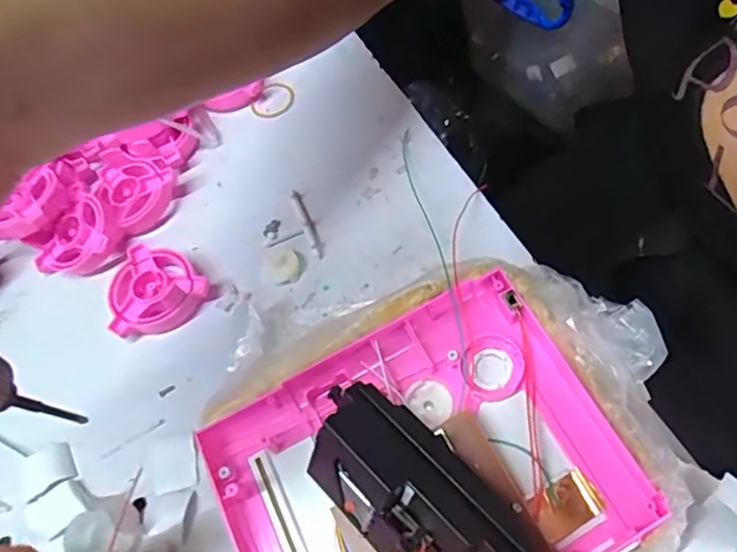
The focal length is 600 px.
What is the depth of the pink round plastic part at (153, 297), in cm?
34.8
